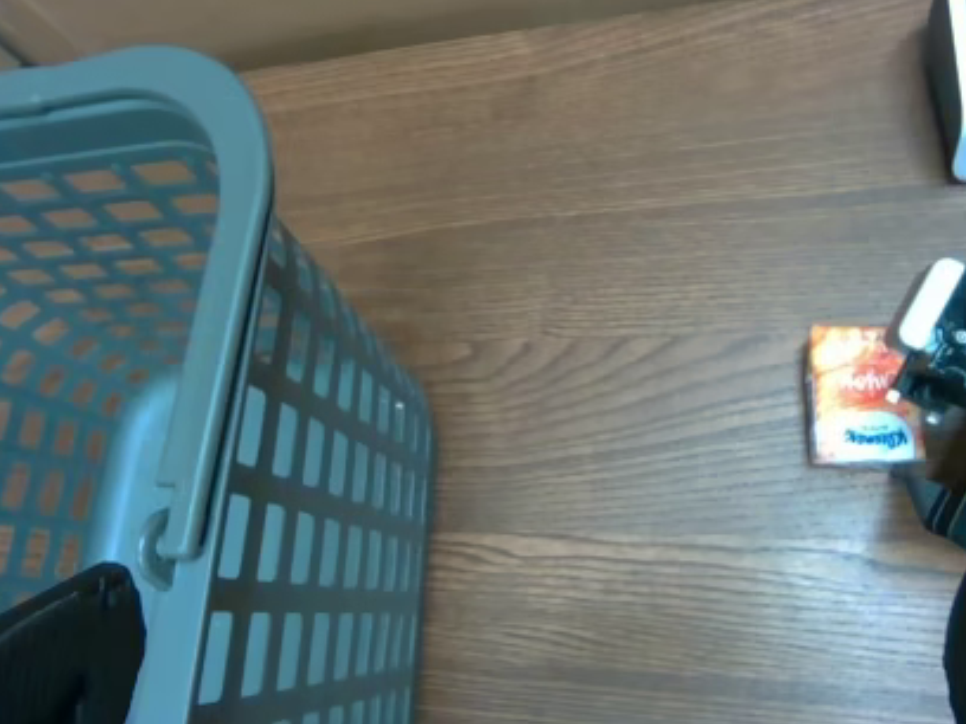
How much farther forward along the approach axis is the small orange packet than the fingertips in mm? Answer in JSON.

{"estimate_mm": 267}

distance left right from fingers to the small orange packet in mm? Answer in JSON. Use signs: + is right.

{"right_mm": 176}

